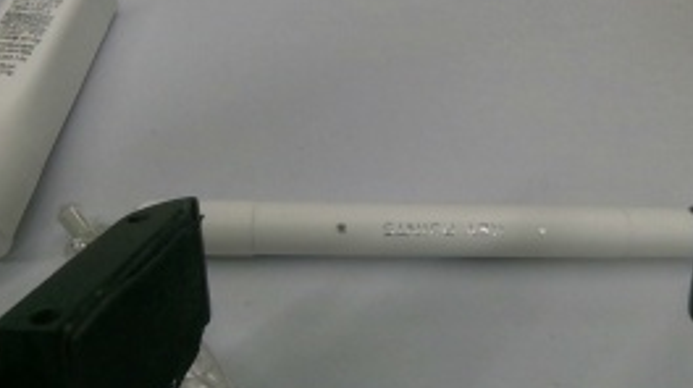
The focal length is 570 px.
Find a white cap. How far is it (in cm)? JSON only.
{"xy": [3, 98], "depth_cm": 13.0}
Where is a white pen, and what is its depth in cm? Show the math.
Pixel: (442, 229)
Edge pixels: (449, 256), (450, 204)
Span in the image = √((450 − 449)² + (256 − 204)²) = 52 px
Physical span ≈ 1.3 cm
Depth = focal length × physical span / span in the image = 570 × 1.3 / 52 = 14.2 cm
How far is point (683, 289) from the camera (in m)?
0.143
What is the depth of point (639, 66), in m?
0.187
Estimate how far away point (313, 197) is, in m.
0.148
